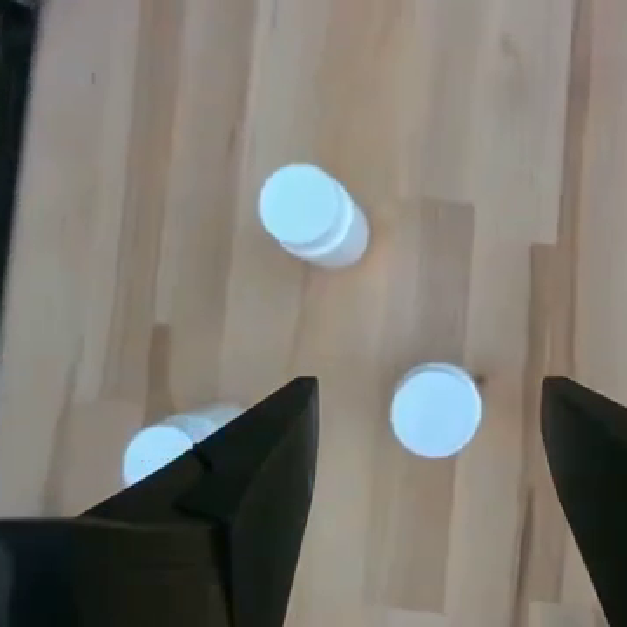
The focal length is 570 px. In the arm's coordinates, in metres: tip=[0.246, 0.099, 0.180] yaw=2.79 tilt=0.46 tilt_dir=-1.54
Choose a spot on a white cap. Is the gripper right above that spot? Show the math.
White cap: pixel (436, 401)
Going straight down, the gripper lands at: (469, 376)
Gap right in the picture: about -0.014 m
Gap up in the picture: about -0.011 m
Picture right, in the arm's axes = (cos(yaw), sin(yaw)) = (cos(2.79), sin(2.79)) = (-0.939, 0.344)
Picture up, in the arm's axes = (-sin(yaw), cos(yaw)) = (-0.344, -0.939)
Move = gap right * picture right + gap up * picture up = -0.014 * (-0.939, 0.344) + (-0.011) * (-0.344, -0.939) = (0.017, 0.006) m
New position = tip + move = (0.246, 0.099) + (0.017, 0.006) = (0.263, 0.105) m
Distance to move = sqrt(0.017^2 + 0.006^2) = 0.018 m
Lined up (within 0.02 m)? 0.018 < 0.02, so yes
